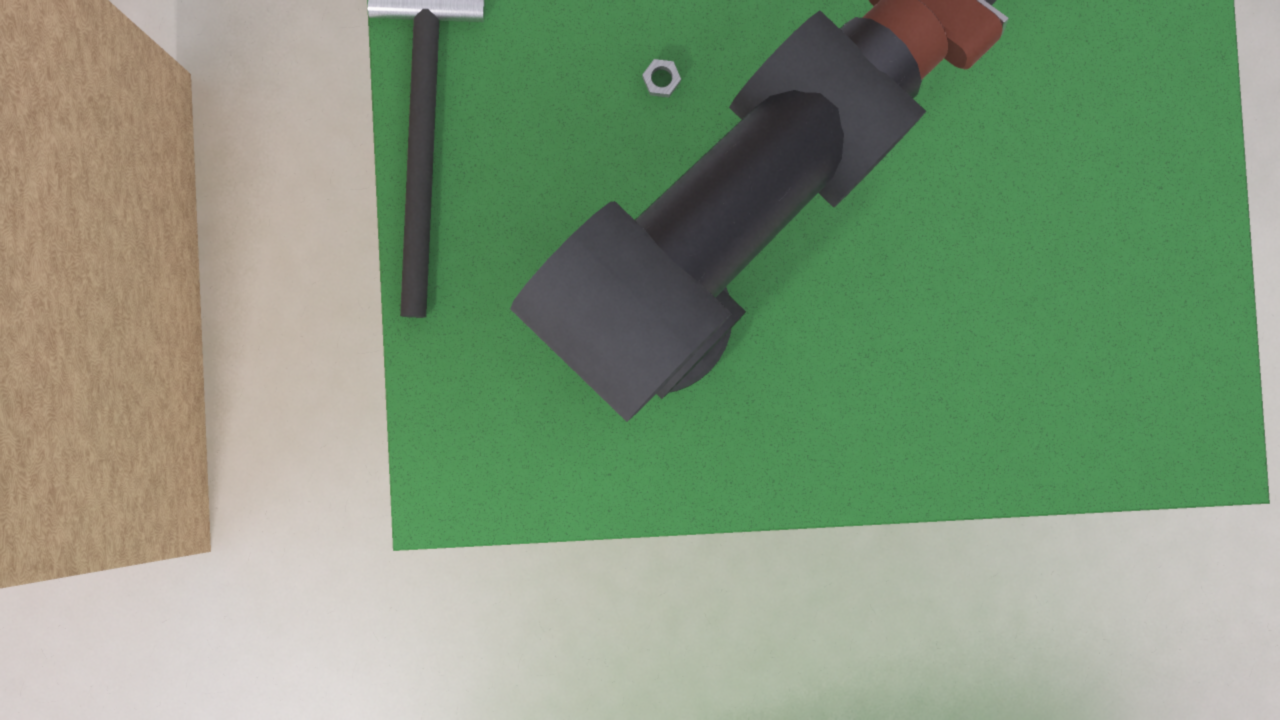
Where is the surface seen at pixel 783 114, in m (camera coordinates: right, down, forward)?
(0.113, -0.193, 1.615)

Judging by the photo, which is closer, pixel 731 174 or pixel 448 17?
pixel 731 174

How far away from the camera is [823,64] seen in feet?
5.378

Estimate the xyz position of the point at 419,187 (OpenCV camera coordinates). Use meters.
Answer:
(-0.210, -0.164, 1.958)

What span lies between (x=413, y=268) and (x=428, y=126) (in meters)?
0.137

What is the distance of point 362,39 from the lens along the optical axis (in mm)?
2745

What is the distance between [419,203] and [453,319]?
116mm

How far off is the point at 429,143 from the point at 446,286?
5.41 inches

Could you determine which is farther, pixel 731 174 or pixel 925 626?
pixel 925 626

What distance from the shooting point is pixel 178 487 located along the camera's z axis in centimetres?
253.6

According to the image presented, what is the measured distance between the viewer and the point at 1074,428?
197.0 centimetres

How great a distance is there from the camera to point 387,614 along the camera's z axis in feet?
8.863

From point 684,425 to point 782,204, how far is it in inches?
17.11

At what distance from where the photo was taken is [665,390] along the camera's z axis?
183.7 cm

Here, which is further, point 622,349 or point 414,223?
point 414,223

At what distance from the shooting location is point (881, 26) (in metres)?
1.680

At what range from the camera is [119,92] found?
234.5 cm
